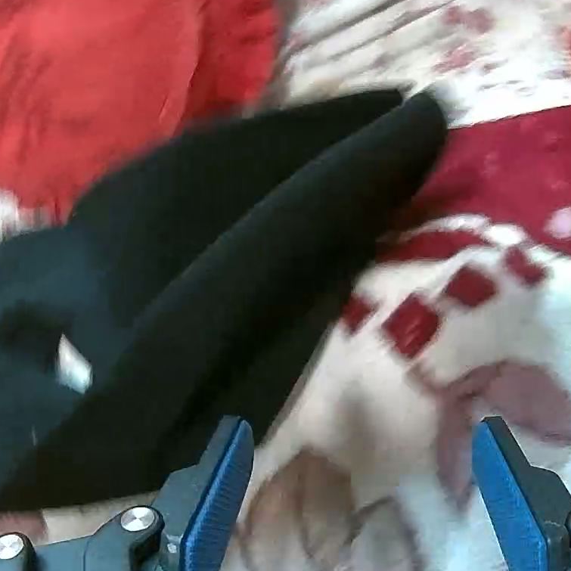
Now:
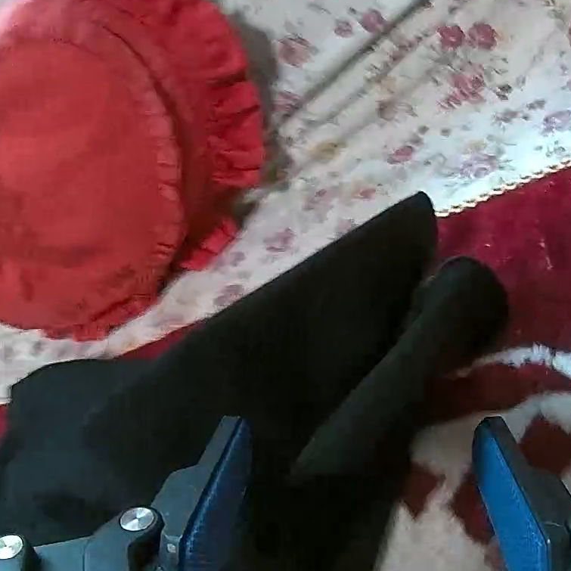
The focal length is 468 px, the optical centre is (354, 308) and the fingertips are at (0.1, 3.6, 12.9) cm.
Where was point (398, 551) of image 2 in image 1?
[327, 366]
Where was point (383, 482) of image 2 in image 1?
[316, 296]
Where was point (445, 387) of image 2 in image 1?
[391, 243]
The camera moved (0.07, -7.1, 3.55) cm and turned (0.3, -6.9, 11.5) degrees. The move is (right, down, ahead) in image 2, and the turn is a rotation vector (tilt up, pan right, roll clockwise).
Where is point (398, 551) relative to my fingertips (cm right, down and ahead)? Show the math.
Match in image 1: (327, 366)
Lens distortion: too large to triangulate
Depth ≈ 16.6 cm
Right of the camera ≈ 1.7 cm
Down from the camera ≈ 9.6 cm
Offset = (right, down, depth) − fingertips = (1.7, 9.6, 16.6) − (0.1, 3.6, 12.9) = (1.6, 6.0, 3.7) cm
Is that point where the fingertips would close? no
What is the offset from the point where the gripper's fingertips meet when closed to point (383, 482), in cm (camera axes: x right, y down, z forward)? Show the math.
Match in image 1: (316, 296)
Lens distortion: small
Without the rotation = (316, 296) rotated by (-0.3, 6.9, -11.5) degrees = (371, 301)
Parallax in y = 301 − 482 = -181 px
Pixels from centre = 301 − 308 = -7 px
Depth = (focal length × move down − pixels from centre × move ahead) / parallax = (468 × (-7.1) − (-7) × 3.55) / (-181) = (-3322.8 − (-24.85)) / (-181) = -3297.95 / (-181) = 18.2 cm
Right of the camera ≈ 1.2 cm
Down from the camera ≈ 7.1 cm
Offset = (right, down, depth) − fingertips = (1.2, 7.1, 18.2) − (0.1, 3.6, 12.9) = (1.1, 3.5, 5.3) cm
Is that point where the fingertips would close? no
